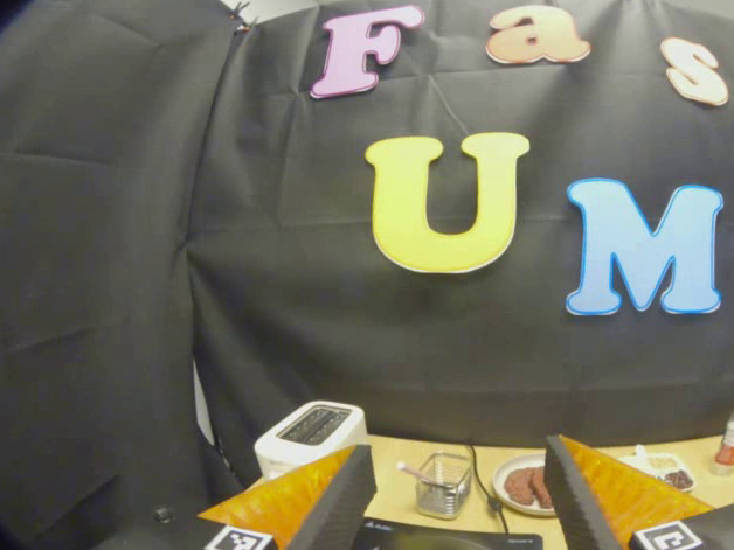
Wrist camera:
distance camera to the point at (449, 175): 0.778 meters
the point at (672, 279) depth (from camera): 0.592 meters
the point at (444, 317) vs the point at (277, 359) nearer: the point at (444, 317)
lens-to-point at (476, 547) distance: 0.391 meters
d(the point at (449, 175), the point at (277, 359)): 0.681 meters
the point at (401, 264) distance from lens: 0.817 meters
